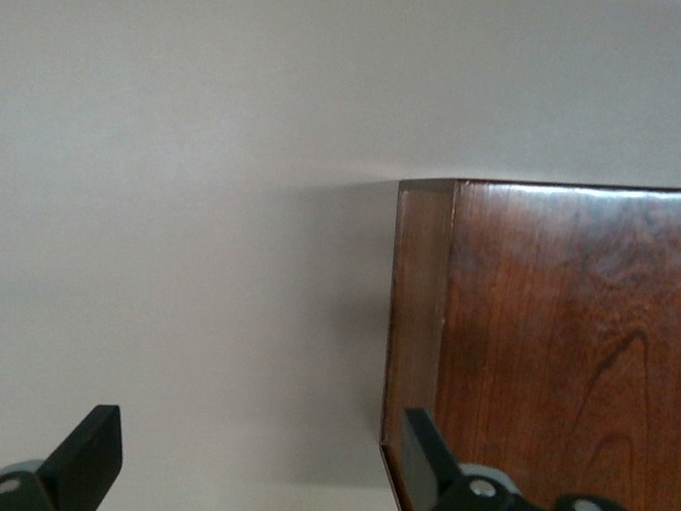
1. my fingertips and the glossy wooden box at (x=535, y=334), less than 20 cm apart?
no
